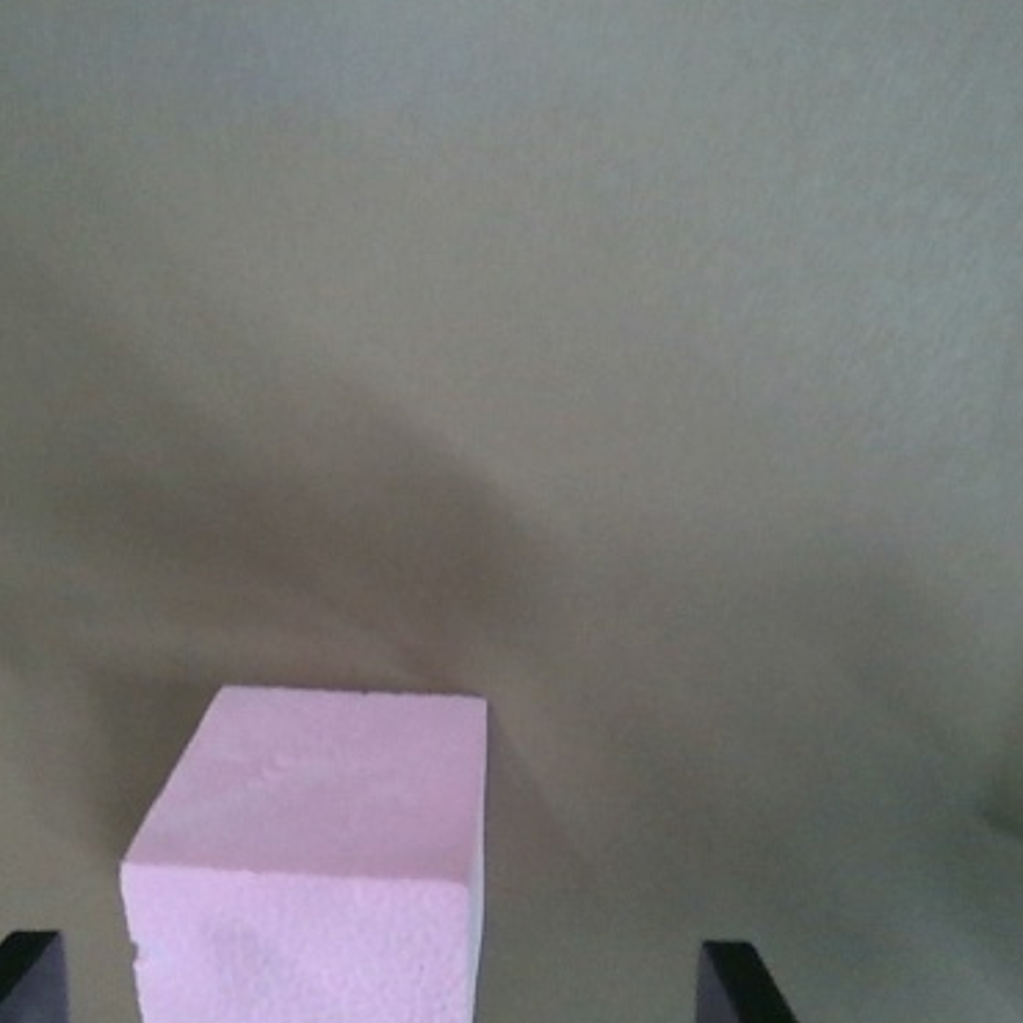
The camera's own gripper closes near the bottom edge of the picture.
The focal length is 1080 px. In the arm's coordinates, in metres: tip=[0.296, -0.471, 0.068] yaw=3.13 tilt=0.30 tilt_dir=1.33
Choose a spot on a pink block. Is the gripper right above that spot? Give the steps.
Pink block: at (305, 866)
Going straight down, the gripper lands at: (393, 938)
Error right in the picture ≈ -0.014 m
Error up in the picture ≈ 0.012 m
Picture right, in the arm's axes = (cos(yaw), sin(yaw)) = (cos(3.13), sin(3.13)) = (-1.000, 0.012)
Picture up, in the arm's axes = (-sin(yaw), cos(yaw)) = (-0.012, -1.000)
Move = error right × picture right + error up × picture up = -0.014 × (-1.000, 0.012) + 0.012 × (-0.012, -1.000) = (0.014, -0.012) m
New position = tip + move = (0.296, -0.471) + (0.014, -0.012) = (0.310, -0.483) m
Distance to move = √(0.014² + (-0.012)²) = 0.018 m
Lined up (within 0.02 m)? 0.018 < 0.02, so yes
